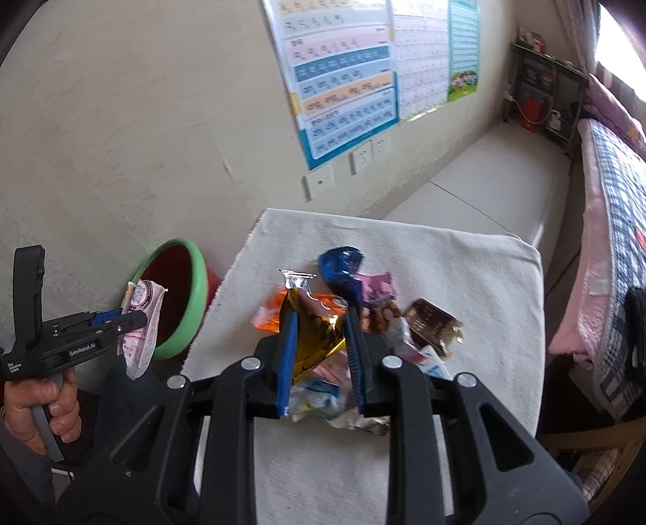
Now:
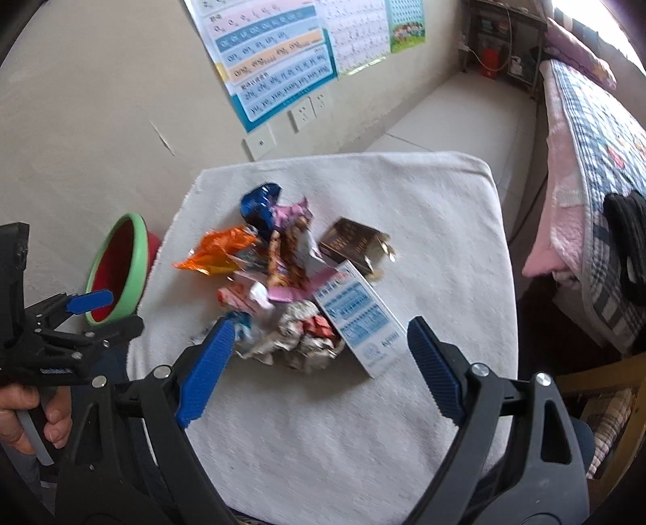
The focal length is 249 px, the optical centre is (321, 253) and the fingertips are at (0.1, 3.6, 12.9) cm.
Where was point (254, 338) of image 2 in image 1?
[340, 406]
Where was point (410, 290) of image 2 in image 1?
[468, 368]
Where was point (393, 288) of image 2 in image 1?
[455, 366]
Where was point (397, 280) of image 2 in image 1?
[460, 359]
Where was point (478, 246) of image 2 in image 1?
[524, 332]
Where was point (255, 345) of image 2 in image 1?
[342, 413]
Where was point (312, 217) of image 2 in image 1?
[395, 294]
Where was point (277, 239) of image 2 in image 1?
[367, 316]
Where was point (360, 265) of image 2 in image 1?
[436, 347]
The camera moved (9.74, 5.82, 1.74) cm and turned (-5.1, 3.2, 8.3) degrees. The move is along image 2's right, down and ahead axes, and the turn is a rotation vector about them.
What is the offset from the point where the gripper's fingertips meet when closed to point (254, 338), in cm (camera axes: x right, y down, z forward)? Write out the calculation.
In image 1: (340, 406)
Lens distortion: too large to triangulate
Depth by eye ~ 23.7 cm
Right of the camera ~ -6.8 cm
Down from the camera ~ 8.7 cm
Offset = (right, down, depth) - fingertips = (-6.8, 8.7, 23.7) - (0.1, 3.6, 12.9) = (-6.9, 5.1, 10.8) cm
If I closed now, would that point be between the fingertips? no
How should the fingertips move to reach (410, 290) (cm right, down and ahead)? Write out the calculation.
In image 1: (468, 368)
Lens distortion: too large to triangulate
Depth by eye ~ 26.3 cm
Right of the camera ~ 10.0 cm
Down from the camera ~ 4.1 cm
Offset = (right, down, depth) - fingertips = (10.0, 4.1, 26.3) - (0.1, 3.6, 12.9) = (9.9, 0.5, 13.4) cm
If I closed now, would that point be between the fingertips? no
